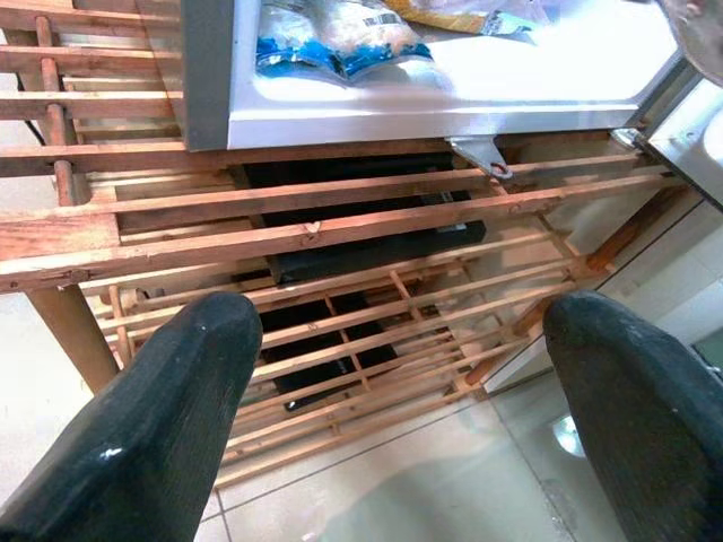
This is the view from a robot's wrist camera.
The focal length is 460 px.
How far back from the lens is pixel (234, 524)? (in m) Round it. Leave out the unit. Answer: 0.74
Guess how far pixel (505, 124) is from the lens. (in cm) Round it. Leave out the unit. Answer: 35
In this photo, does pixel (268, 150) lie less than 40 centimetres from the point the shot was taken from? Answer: Yes.
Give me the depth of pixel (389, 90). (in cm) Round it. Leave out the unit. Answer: 28
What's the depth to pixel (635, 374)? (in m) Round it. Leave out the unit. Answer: 0.07
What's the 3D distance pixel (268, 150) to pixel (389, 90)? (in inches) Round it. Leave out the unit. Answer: 3
